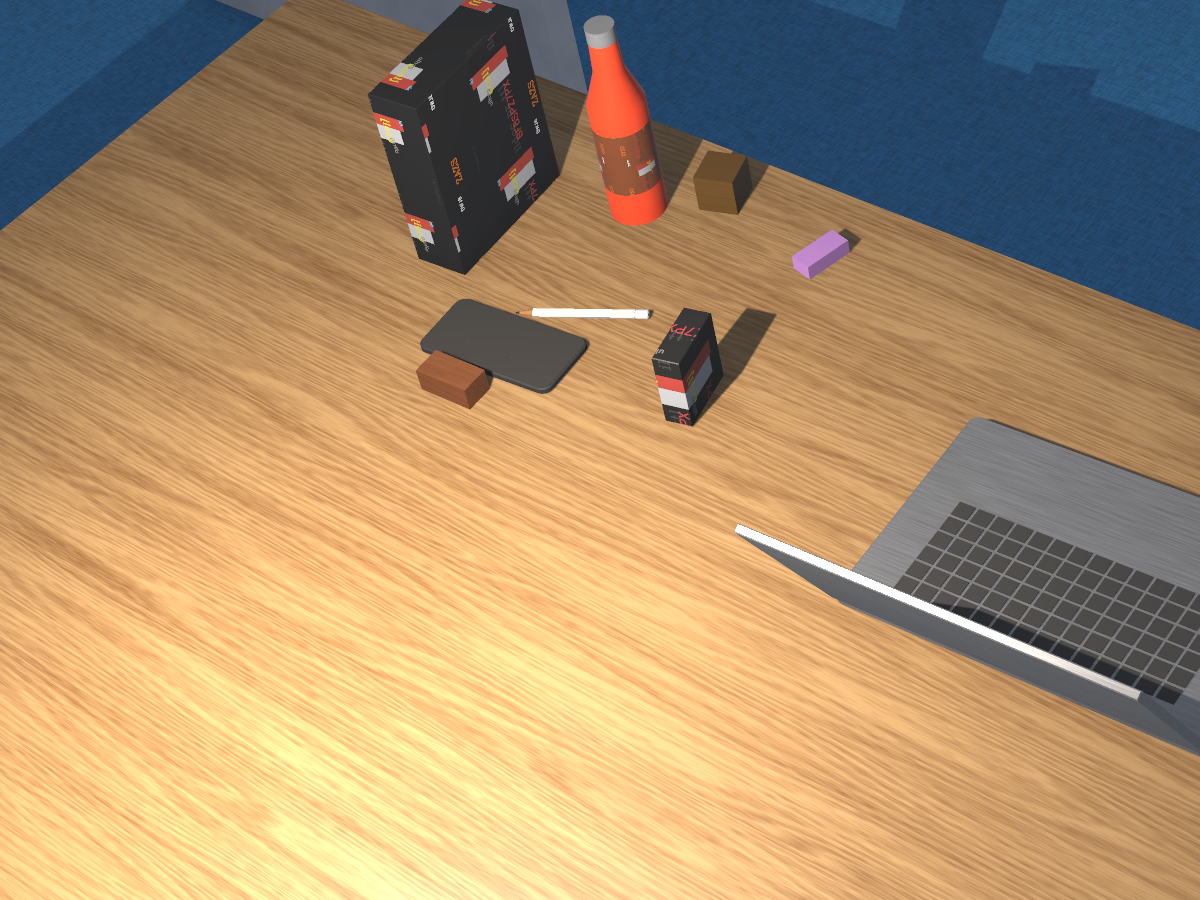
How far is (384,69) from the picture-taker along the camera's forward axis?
2.802m

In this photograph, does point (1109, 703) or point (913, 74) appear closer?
point (1109, 703)

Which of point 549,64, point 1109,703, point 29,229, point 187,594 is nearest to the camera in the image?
point 1109,703

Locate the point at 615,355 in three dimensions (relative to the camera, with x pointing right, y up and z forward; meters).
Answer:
(0.015, 0.091, 2.412)

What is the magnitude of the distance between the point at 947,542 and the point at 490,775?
0.442 metres

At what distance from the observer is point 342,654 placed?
221.0 cm

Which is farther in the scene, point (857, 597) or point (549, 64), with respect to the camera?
point (549, 64)

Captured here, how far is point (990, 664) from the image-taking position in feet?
6.772

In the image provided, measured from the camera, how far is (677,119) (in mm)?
3627

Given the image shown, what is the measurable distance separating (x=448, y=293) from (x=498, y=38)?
0.856ft

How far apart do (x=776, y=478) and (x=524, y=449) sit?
24.7cm

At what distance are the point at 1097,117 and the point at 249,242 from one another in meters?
1.368

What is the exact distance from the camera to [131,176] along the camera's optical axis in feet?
9.020

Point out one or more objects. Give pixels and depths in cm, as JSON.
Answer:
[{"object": "phone", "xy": [505, 345], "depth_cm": 243.8}, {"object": "block", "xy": [722, 182], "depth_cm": 249.6}]

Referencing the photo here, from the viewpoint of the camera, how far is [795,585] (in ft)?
7.122

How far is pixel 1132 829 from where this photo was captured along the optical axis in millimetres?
1938

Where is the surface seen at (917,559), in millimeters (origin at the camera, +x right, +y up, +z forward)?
(274, -94, 2150)

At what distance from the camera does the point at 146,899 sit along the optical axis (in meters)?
2.063
